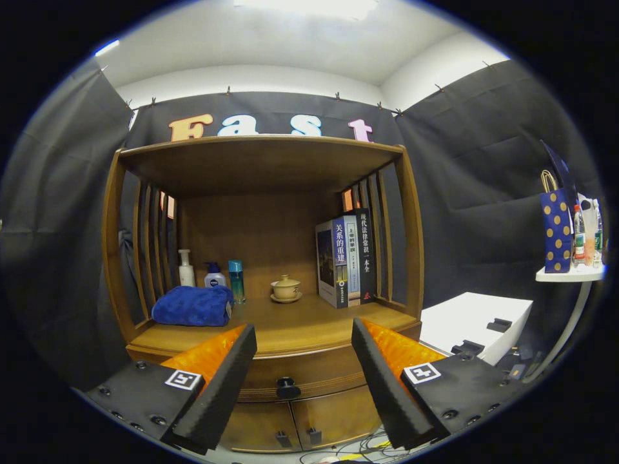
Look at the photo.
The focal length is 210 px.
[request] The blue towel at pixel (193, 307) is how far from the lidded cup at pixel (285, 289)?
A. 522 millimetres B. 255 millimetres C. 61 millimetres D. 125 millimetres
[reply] B
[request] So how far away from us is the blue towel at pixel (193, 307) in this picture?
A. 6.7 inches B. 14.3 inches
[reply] B
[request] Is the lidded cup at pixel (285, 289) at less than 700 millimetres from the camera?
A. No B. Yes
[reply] B
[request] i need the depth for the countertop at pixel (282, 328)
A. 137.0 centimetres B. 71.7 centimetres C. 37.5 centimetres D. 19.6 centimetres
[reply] C
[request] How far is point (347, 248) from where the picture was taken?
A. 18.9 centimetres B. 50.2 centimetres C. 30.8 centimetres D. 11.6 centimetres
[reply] B
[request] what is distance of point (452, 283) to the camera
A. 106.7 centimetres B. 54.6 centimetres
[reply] A
